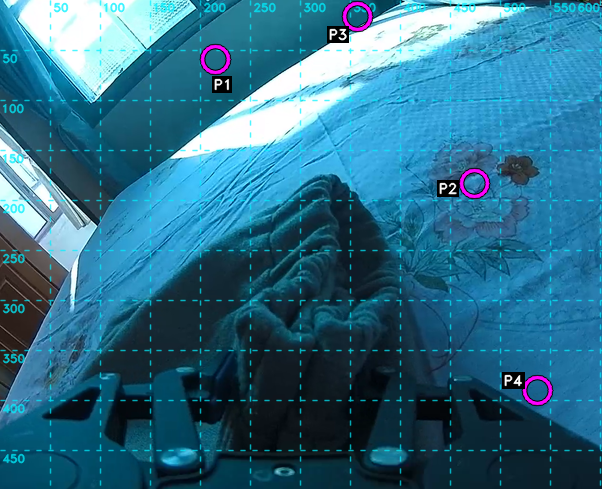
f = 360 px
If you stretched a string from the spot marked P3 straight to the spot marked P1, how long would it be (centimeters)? 65.0 cm
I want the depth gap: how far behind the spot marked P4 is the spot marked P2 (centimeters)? 10.6 cm
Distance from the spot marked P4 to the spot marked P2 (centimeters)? 14.9 cm
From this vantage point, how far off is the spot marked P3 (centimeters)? 133.4 cm
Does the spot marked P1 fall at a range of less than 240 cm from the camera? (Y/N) Y
